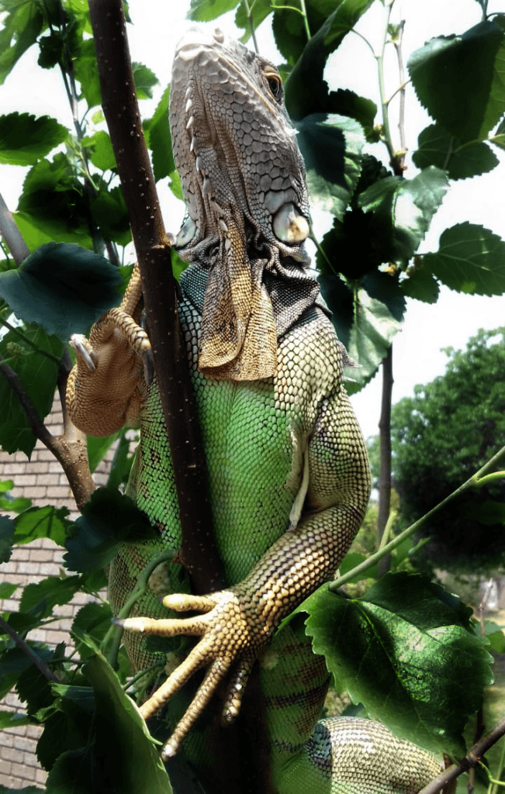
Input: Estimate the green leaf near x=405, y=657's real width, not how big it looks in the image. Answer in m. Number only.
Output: 0.065
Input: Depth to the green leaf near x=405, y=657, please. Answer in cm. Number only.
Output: 35.7
